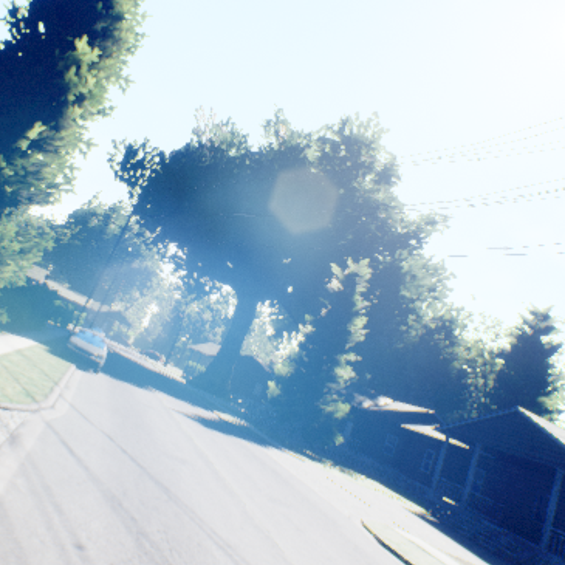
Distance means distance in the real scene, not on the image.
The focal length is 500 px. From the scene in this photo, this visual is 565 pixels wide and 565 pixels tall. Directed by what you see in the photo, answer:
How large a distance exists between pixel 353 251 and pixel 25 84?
4802cm

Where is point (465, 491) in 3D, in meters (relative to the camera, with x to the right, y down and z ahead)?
(9.41, 10.84, 28.35)

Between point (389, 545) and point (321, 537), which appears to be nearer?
point (321, 537)

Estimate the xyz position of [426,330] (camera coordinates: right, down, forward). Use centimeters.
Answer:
(1889, 604, 6995)

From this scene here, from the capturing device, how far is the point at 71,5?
18.7 meters

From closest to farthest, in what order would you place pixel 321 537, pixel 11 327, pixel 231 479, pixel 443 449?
pixel 321 537 → pixel 231 479 → pixel 11 327 → pixel 443 449

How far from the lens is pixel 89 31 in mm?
20275

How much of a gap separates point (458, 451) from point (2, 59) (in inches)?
1423

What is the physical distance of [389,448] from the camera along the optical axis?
2148 inches

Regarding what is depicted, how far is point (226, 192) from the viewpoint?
54.2 metres

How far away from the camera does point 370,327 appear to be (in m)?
65.7

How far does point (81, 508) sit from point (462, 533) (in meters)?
24.4

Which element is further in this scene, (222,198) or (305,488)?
(222,198)

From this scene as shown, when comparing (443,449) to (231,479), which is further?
(443,449)

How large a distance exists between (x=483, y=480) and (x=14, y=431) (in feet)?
108

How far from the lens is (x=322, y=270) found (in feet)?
177

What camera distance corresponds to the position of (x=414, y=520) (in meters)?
22.3

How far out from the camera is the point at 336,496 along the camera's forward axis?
1815 centimetres

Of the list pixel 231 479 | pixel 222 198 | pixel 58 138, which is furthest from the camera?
pixel 222 198

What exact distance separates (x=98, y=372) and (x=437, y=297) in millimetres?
43094

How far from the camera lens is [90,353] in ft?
71.1

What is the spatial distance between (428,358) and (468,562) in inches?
2065

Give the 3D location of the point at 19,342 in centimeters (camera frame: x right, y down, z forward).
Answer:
(-1084, 241, 1949)
